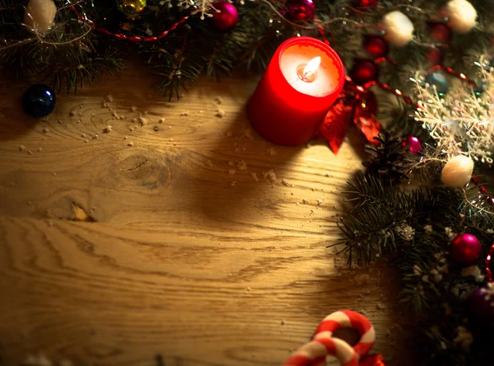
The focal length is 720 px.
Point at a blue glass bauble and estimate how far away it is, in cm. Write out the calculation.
Pixel: (39, 100)
Endpoints: (24, 108), (54, 93)
Apparent size = sqrt((54 - 24)**2 + (108 - 93)**2) = 34 px
True size ~ 3.0 cm
Distance = focal length * true size / apparent size = 720 * 3.0 / 34 = 63.5 cm
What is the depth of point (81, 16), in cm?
66.4
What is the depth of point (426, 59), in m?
0.760
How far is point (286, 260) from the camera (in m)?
0.652
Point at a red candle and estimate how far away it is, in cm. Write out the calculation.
Pixel: (296, 91)
Endpoints: (268, 139), (323, 43)
Apparent size = sqrt((323 - 268)**2 + (139 - 43)**2) = 111 px
True size ~ 10.4 cm
Distance = focal length * true size / apparent size = 720 * 10.4 / 111 = 67.5 cm
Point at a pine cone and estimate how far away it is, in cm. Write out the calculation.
Pixel: (387, 156)
Endpoints: (387, 131), (389, 179)
Apparent size = sqrt((389 - 387)**2 + (179 - 131)**2) = 48 px
True size ~ 4.5 cm
Distance = focal length * true size / apparent size = 720 * 4.5 / 48 = 67.5 cm
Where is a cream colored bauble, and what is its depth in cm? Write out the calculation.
Pixel: (398, 28)
Endpoints: (392, 11), (403, 45)
Apparent size = sqrt((403 - 392)**2 + (45 - 11)**2) = 36 px
True size ~ 3.6 cm
Distance = focal length * true size / apparent size = 720 * 3.6 / 36 = 72.0 cm
